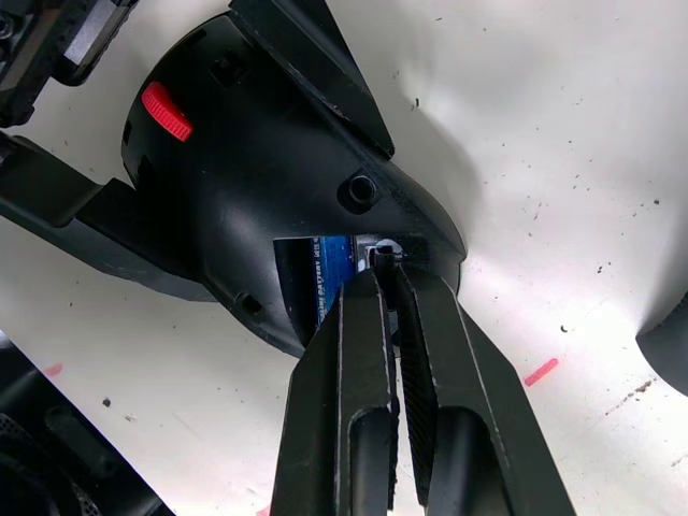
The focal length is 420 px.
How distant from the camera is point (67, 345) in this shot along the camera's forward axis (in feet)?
0.511

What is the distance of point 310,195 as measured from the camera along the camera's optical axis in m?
0.098

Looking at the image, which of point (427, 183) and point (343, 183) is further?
point (427, 183)

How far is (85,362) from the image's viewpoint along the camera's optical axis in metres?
0.156

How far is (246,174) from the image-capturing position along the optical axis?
100mm

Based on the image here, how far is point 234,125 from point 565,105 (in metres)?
0.084

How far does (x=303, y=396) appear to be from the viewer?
0.063 metres

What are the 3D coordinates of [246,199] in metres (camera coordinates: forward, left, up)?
(0.101, 0.023, 0.013)

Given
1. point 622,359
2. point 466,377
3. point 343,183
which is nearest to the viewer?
point 466,377

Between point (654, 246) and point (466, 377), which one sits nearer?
point (466, 377)

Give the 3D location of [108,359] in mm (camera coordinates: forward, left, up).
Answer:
(153, 86, -38)

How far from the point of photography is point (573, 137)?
109 millimetres

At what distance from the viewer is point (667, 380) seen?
11.5 centimetres

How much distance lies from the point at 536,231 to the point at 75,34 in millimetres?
127

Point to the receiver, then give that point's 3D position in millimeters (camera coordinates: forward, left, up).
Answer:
(383, 254), at (103, -10, 0)

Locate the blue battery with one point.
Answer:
[323,275]

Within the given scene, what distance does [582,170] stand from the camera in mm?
111

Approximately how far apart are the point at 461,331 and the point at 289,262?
0.162 feet
